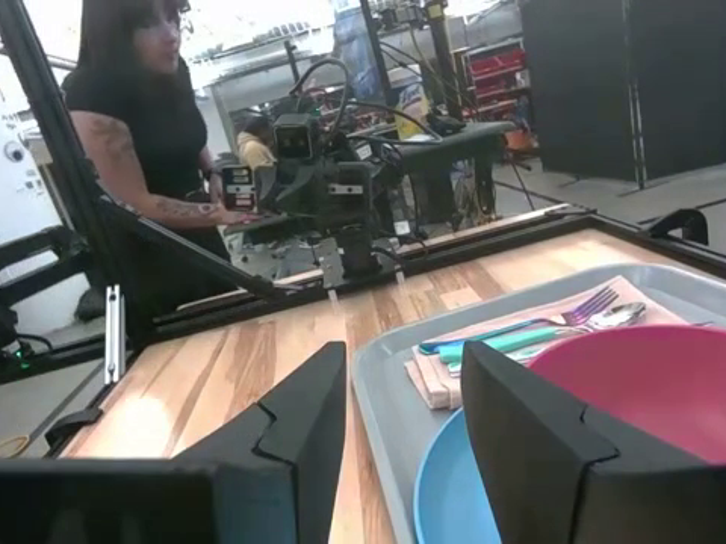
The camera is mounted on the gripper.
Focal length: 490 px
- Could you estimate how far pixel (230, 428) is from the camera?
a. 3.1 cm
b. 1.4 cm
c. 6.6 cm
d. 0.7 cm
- c
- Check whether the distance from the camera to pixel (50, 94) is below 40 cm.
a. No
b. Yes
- a
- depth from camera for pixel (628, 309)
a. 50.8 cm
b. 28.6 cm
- a
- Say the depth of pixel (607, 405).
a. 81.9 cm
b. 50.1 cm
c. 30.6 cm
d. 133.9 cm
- c
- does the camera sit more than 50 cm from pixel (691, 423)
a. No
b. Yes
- a
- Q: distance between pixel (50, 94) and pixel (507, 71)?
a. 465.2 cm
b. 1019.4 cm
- a
